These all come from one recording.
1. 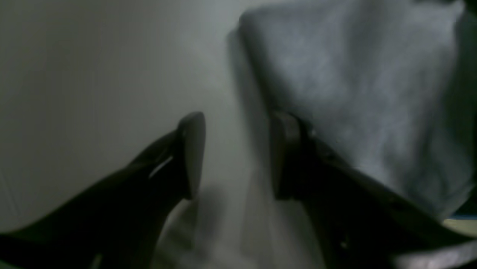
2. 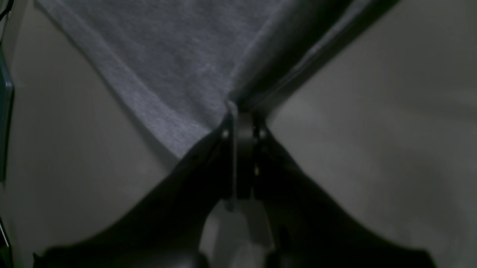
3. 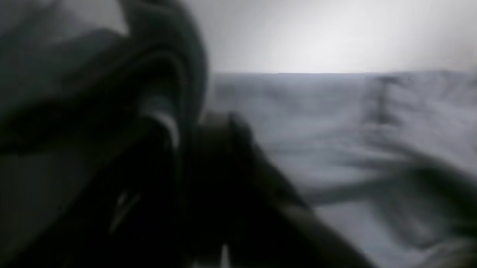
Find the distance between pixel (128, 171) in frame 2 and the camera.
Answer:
159 millimeters
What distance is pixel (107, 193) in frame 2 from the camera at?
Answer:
165 millimeters
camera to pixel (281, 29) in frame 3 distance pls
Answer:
360 millimeters
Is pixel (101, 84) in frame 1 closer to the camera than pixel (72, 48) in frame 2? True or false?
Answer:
true
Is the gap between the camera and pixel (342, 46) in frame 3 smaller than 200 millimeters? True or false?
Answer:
false
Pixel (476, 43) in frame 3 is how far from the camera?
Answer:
525 millimeters
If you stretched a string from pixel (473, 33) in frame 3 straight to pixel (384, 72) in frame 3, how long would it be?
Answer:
212 millimeters
